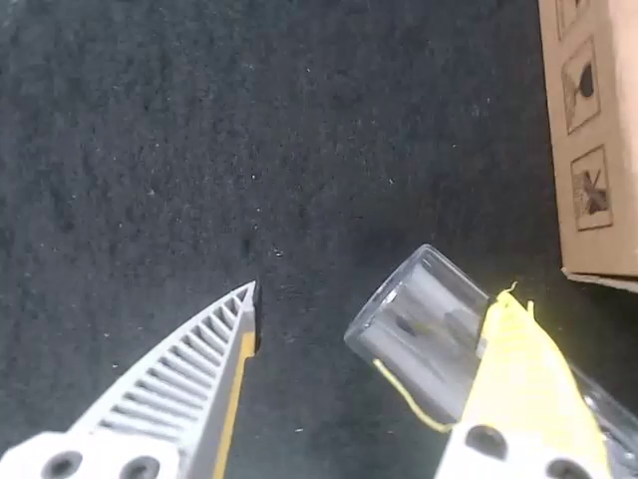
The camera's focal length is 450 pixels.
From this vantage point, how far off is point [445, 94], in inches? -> Roughly 6.7 in.
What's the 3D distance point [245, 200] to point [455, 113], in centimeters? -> Roughly 8.6 cm.
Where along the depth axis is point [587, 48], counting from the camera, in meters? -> Roughly 0.130 m.
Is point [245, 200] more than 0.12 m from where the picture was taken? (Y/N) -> Y.
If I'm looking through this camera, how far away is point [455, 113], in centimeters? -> Roughly 17.0 cm.
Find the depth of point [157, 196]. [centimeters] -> Roughly 18.6 cm.
